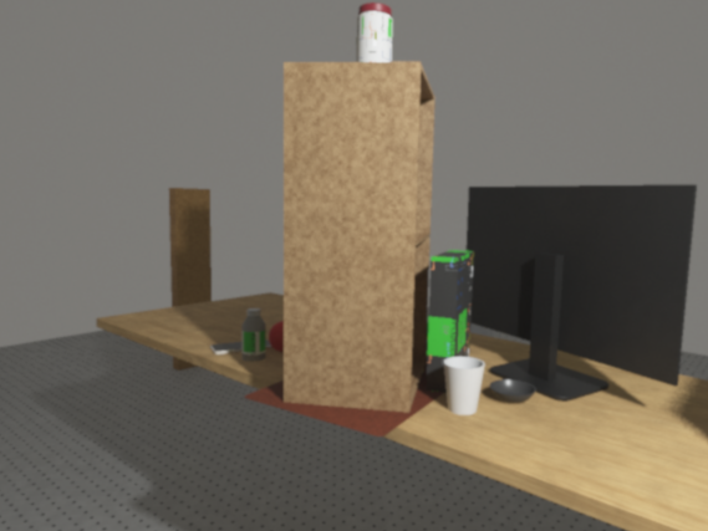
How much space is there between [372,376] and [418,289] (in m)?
0.30

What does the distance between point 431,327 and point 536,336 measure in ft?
0.82

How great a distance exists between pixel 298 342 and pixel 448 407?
30.3cm

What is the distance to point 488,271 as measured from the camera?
1247mm

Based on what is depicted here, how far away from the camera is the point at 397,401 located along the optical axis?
0.94 meters

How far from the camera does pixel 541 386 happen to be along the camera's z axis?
3.404ft

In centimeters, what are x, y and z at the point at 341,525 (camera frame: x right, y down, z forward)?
(-4.6, 105.7, 211.8)

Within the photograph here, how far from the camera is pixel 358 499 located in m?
2.30

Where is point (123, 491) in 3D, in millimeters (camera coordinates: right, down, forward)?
(-1007, 1004, 2415)

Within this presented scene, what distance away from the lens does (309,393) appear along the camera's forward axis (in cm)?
97.9

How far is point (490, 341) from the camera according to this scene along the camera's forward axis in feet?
4.65

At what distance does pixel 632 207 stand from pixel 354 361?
58.7 centimetres

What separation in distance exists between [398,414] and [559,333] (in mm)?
402

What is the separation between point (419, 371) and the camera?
114.2cm

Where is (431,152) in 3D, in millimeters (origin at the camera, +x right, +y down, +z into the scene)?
(173, -251, 1140)

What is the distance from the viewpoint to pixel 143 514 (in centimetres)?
224.2

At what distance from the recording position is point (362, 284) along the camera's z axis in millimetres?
929

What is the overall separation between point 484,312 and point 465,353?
6.45 inches
